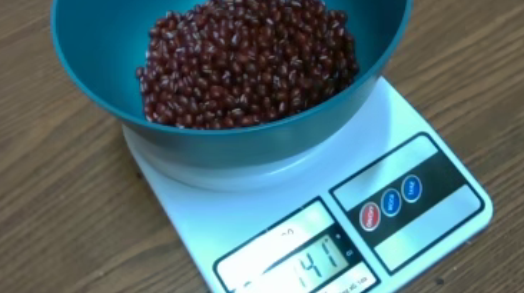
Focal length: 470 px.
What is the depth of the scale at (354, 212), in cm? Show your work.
True span ≈ 15.0 cm
Edges: (192, 256), (421, 119)
Span in the image = √((421 − 192)² + (256 − 119)²) = 267 px
Distance = focal length × true span ÷ span in the image = 470 × 15.0 ÷ 267 = 26.4 cm
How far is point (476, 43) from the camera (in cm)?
32.7
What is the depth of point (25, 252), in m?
0.267
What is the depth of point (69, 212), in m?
0.278
